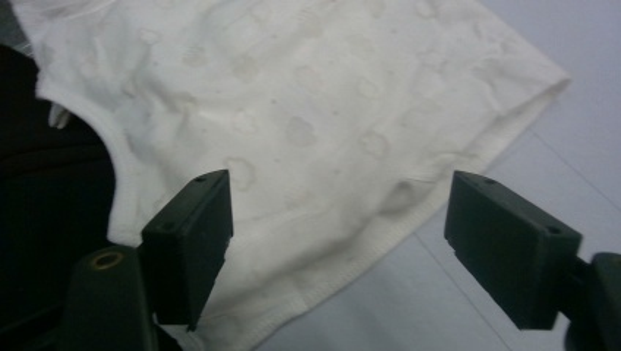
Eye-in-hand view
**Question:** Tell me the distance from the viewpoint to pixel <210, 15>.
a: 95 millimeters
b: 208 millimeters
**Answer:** b

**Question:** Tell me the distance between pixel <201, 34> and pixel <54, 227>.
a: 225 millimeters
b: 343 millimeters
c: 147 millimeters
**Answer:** c

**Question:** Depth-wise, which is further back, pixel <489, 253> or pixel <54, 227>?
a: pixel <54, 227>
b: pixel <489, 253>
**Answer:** a

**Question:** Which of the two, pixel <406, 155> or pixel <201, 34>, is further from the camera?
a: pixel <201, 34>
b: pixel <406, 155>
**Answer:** a

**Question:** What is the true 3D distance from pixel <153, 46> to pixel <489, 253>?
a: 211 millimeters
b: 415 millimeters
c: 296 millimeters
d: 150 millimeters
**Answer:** a

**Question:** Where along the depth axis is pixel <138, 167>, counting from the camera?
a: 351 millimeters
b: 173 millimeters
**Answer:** b

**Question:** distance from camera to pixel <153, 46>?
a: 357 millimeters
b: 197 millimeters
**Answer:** b

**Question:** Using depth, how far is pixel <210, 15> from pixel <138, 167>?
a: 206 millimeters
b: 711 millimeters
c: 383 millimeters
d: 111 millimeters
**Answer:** d

